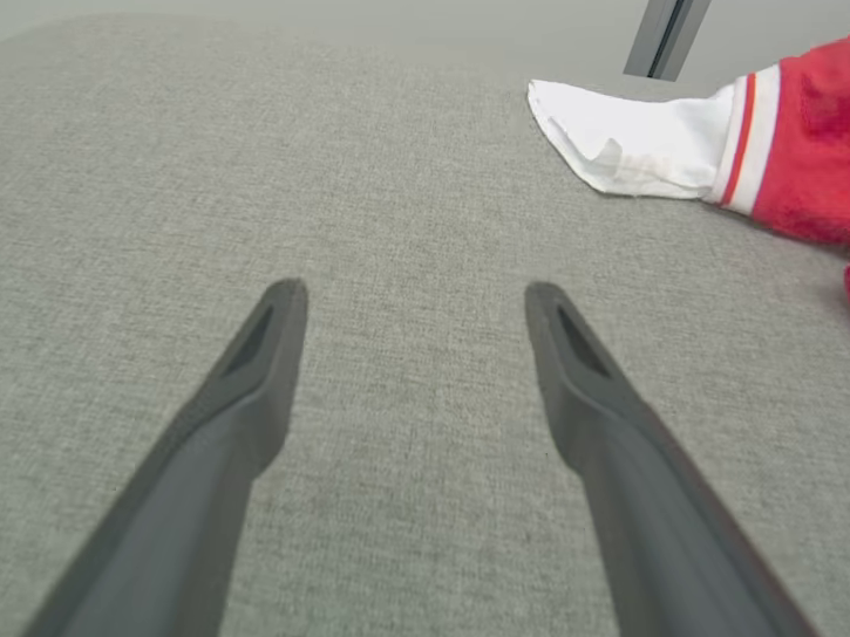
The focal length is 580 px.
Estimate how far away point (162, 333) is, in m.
0.173
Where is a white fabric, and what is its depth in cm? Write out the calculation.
Pixel: (640, 148)
Edge pixels: (548, 138), (725, 142)
Size in the image = sqrt((725 - 548)**2 + (142 - 138)**2) = 177 px
Actual size ~ 8.0 cm
Depth = focal length * actual size / size in the image = 580 * 8.0 / 177 = 26.2 cm
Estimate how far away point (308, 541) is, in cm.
13.4
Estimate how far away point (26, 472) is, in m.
0.139
